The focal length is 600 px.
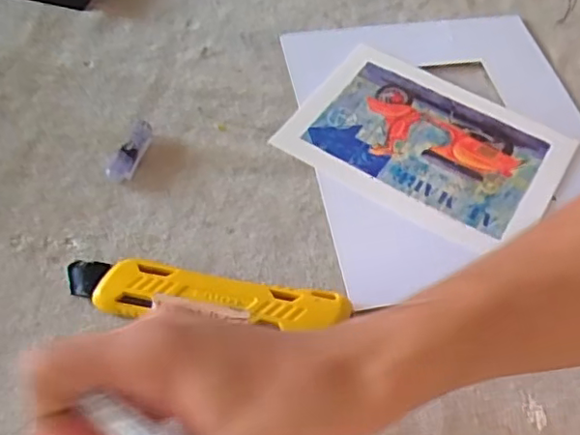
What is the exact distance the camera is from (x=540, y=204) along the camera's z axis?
14.15 inches

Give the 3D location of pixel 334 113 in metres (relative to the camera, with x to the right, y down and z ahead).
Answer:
(0.030, -0.068, 0.395)

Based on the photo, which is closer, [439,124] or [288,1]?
[439,124]

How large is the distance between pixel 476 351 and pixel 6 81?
0.344 metres

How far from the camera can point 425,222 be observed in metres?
0.353

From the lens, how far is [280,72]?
1.381 ft

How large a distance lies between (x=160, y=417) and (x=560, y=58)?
39.8 centimetres

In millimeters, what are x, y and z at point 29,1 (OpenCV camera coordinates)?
(-194, -161, 448)

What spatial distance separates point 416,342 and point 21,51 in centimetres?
34.7

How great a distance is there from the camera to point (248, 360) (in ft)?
0.683

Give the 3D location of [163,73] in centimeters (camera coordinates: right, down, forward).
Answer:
(-8.7, -9.8, 41.3)

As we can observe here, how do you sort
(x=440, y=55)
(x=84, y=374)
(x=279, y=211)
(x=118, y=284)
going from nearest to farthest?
(x=84, y=374), (x=118, y=284), (x=279, y=211), (x=440, y=55)

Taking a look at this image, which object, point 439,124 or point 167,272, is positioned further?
point 439,124

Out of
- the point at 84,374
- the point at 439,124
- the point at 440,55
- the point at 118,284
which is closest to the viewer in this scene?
the point at 84,374

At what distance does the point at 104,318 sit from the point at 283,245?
104mm

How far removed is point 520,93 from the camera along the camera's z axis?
42.5 centimetres

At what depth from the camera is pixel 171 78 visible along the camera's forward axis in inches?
16.15

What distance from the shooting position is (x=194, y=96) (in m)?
0.401

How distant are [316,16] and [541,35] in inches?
6.91

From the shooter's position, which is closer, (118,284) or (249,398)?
(249,398)

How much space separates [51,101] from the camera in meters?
0.394

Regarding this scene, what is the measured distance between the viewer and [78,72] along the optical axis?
0.411 metres

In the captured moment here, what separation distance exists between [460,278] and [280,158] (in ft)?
0.535
